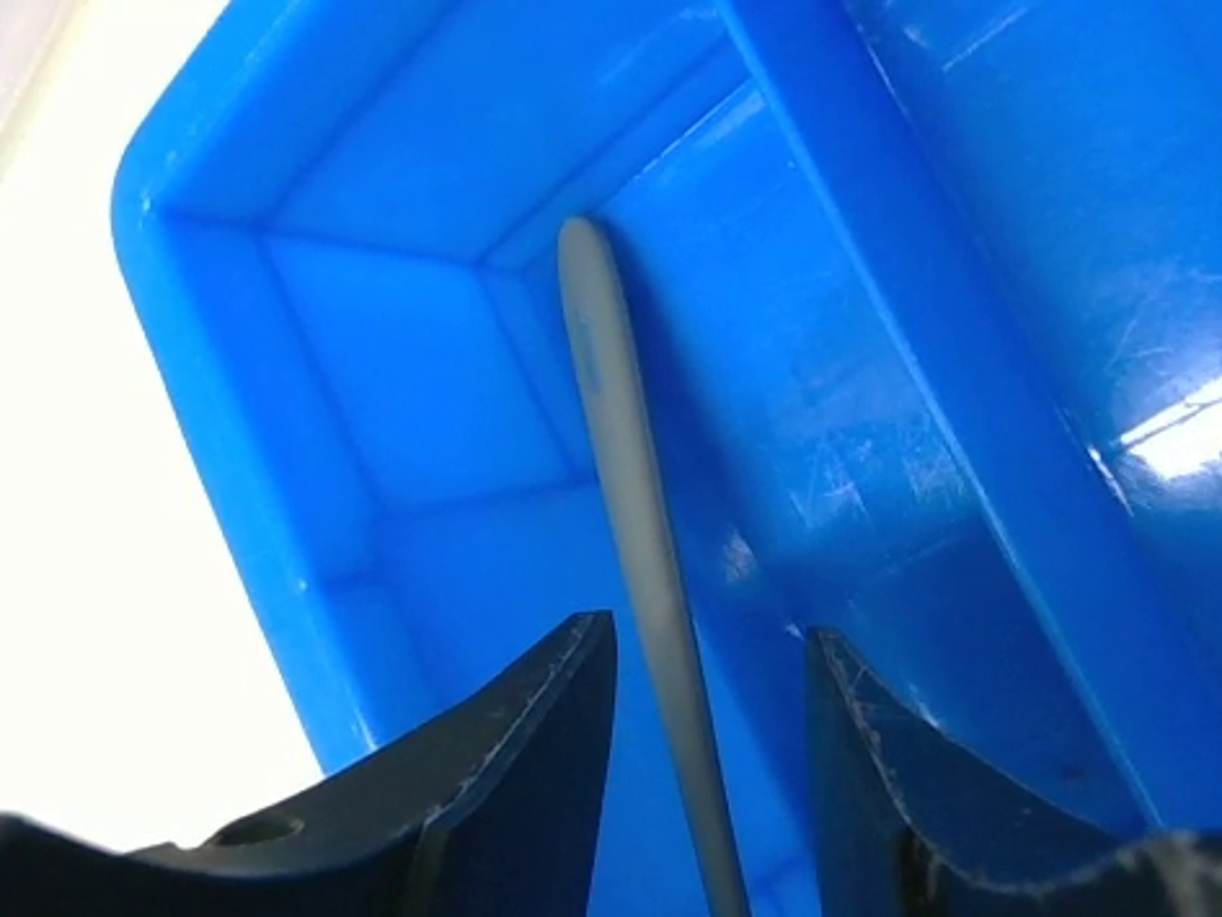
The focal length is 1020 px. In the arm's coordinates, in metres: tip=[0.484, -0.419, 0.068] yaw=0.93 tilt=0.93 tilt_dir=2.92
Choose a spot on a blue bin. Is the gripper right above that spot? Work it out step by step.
Blue bin: at (1096, 257)
Going straight down, the gripper lands at: (828, 608)
Gap right in the picture ≈ 0.046 m
Gap up in the picture ≈ 0.059 m
Picture right, in the arm's axes = (cos(yaw), sin(yaw)) = (cos(0.93), sin(0.93)) = (0.598, 0.802)
Picture up, in the arm's axes = (-sin(yaw), cos(yaw)) = (-0.802, 0.598)
Move = gap right × picture right + gap up × picture up = 0.046 × (0.598, 0.802) + 0.059 × (-0.802, 0.598) = (-0.020, 0.072) m
Goal = tip + move = (0.484, -0.419) + (-0.020, 0.072) = (0.464, -0.347) m
Distance to move = √((-0.020)² + 0.072²) = 0.075 m
Lined up (within 0.02 m)? 0.075 ≥ 0.02, so no
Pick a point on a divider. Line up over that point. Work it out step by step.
Divider: at (1161, 711)
Going straight down, the gripper lands at: (828, 608)
Gap right in the picture ≈ 0.061 m
Gap up in the picture ≈ -0.006 m
Picture right, in the arm's axes = (cos(yaw), sin(yaw)) = (cos(0.93), sin(0.93)) = (0.598, 0.802)
Picture up, in the arm's axes = (-sin(yaw), cos(yaw)) = (-0.802, 0.598)
Move = gap right × picture right + gap up × picture up = 0.061 × (0.598, 0.802) + (-0.006) × (-0.802, 0.598) = (0.041, 0.045) m
Goal = tip + move = (0.484, -0.419) + (0.041, 0.045) = (0.525, -0.374) m
Distance to move = √(0.041² + 0.045²) = 0.061 m
Lined up to begin with (within 0.02 m)? 0.061 ≥ 0.02, so no
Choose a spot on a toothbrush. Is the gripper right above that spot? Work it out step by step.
Toothbrush: at (592, 290)
Going straight down, the gripper lands at: (828, 608)
Gap right in the picture ≈ -0.039 m
Gap up in the picture ≈ 0.058 m
Picture right, in the arm's axes = (cos(yaw), sin(yaw)) = (cos(0.93), sin(0.93)) = (0.598, 0.802)
Picture up, in the arm's axes = (-sin(yaw), cos(yaw)) = (-0.802, 0.598)
Move = gap right × picture right + gap up × picture up = -0.039 × (0.598, 0.802) + 0.058 × (-0.802, 0.598) = (-0.070, 0.003) m
Goal = tip + move = (0.484, -0.419) + (-0.070, 0.003) = (0.414, -0.416) m
Distance to move = √((-0.070)² + 0.003²) = 0.070 m
Lined up (within 0.02 m)? 0.070 ≥ 0.02, so no
